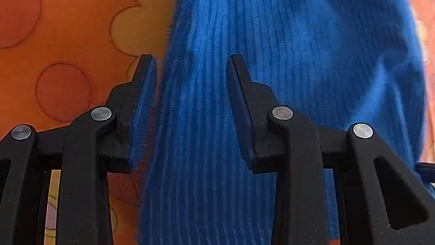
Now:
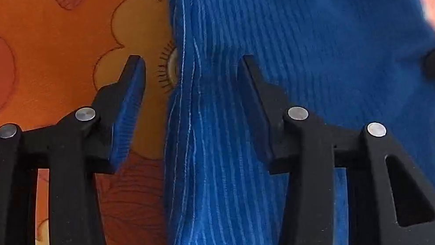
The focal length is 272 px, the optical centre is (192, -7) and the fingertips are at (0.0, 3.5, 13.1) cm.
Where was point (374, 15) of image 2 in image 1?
[366, 20]
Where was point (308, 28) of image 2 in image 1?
[303, 21]
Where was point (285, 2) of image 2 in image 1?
out of view
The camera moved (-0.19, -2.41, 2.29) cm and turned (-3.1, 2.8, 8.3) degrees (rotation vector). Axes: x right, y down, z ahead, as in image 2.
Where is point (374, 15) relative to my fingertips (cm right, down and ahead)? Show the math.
Same point in image 1: (366, 20)
Lens distortion: too large to triangulate
Depth by eye ≈ 14.9 cm
Right of the camera ≈ 12.0 cm
Down from the camera ≈ 1.4 cm
Offset = (right, down, depth) − fingertips = (12.0, 1.4, 14.9) − (0.0, 3.5, 13.1) = (12.0, -2.1, 1.8) cm
Would the fingertips close on that exact spot? no
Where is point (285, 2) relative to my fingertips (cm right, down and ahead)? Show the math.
Same point in image 1: out of view, so can't triangulate
Depth by eye ≈ 15.5 cm
Right of the camera ≈ 5.5 cm
Down from the camera ≈ 0.6 cm
Offset = (right, down, depth) − fingertips = (5.5, 0.6, 15.5) − (0.0, 3.5, 13.1) = (5.5, -2.9, 2.4) cm
Would the fingertips close on that exact spot? no
